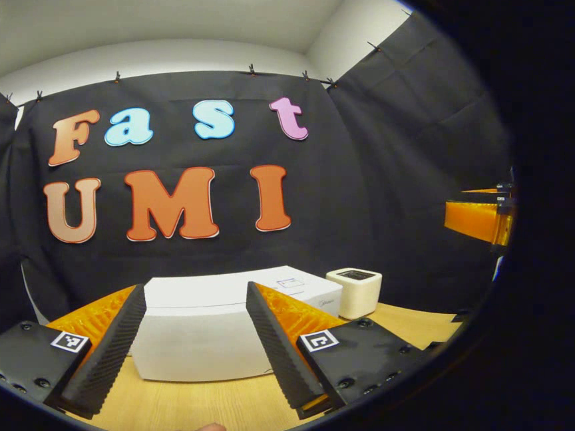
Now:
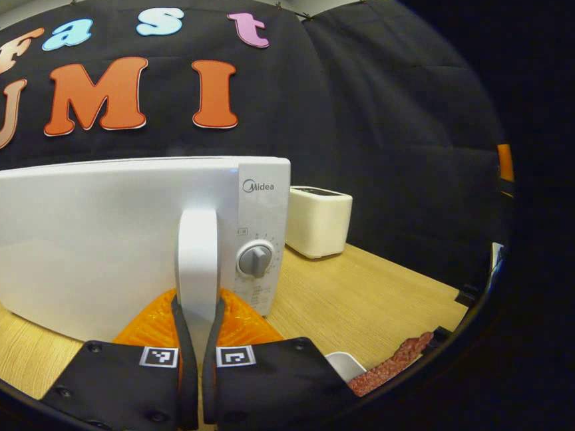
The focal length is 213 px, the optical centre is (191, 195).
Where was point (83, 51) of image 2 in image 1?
[149, 152]
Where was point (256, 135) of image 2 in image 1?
[305, 230]
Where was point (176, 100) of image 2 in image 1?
[241, 208]
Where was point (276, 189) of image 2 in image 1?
[338, 303]
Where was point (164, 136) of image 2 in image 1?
[232, 240]
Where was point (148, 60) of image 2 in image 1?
[214, 170]
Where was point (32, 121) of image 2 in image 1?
[111, 220]
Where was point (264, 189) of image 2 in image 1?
[328, 303]
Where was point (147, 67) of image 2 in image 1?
[214, 178]
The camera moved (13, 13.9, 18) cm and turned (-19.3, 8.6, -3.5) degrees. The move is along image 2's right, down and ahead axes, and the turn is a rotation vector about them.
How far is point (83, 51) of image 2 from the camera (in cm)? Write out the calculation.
In image 1: (149, 152)
Lens distortion: too large to triangulate
Depth by eye ≈ 55.7 cm
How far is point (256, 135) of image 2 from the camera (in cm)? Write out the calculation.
In image 1: (305, 230)
Lens distortion: too large to triangulate
Depth by eye ≈ 64.4 cm
